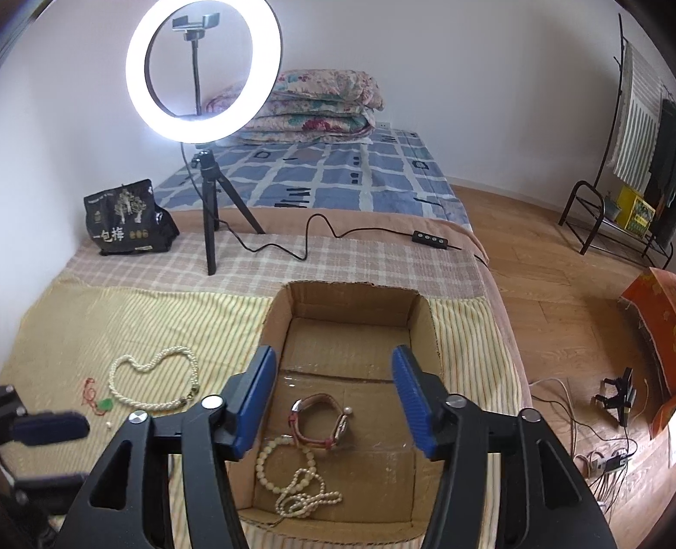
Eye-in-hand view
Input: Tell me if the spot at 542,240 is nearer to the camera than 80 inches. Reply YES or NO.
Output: YES
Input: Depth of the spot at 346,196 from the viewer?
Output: 25.3 inches
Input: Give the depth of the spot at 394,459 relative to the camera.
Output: 8.2 inches
